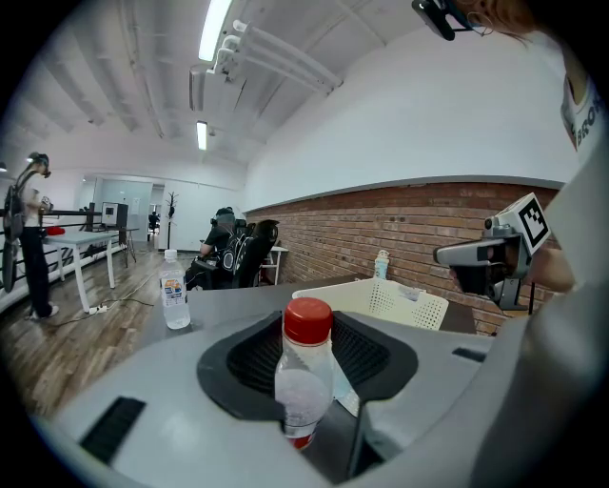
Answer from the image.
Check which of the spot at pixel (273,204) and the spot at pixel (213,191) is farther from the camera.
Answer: The spot at pixel (213,191)
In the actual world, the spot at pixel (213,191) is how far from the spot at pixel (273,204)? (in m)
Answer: Approximately 2.97 metres
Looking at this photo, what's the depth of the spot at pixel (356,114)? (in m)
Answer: Approximately 1.03 metres
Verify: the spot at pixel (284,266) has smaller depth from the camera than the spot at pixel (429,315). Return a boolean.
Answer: False
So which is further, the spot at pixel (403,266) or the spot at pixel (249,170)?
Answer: The spot at pixel (249,170)
